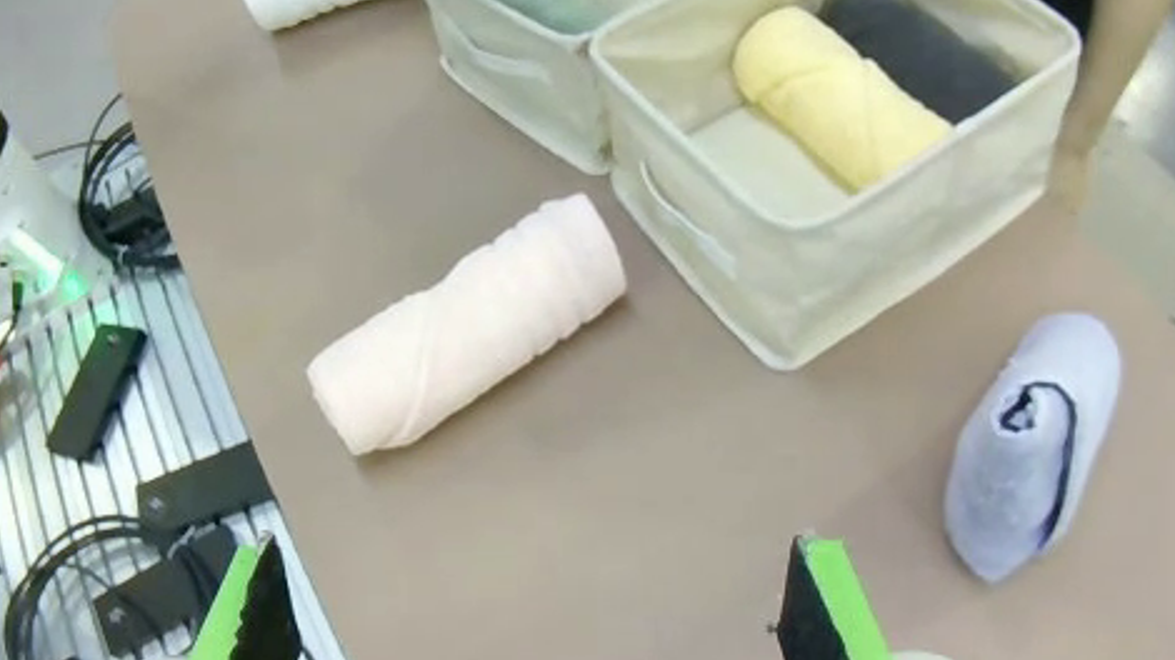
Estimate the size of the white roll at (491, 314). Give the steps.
Actual size: about 21.4 cm
Endpoints: (330, 422), (608, 236)
Size in pixels = sqrt((608 - 330)^2 + (422 - 236)^2) = 334 px
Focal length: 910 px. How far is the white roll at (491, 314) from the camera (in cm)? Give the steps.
Depth = focal length * actual size / size in pixels = 910 * 21.4 / 334 = 58.3 cm
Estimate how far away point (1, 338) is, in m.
0.905
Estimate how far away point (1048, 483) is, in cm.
39.0
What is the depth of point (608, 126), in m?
0.655
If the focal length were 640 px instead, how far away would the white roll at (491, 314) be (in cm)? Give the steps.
Depth = focal length * actual size / size in pixels = 640 * 21.4 / 334 = 41.0 cm
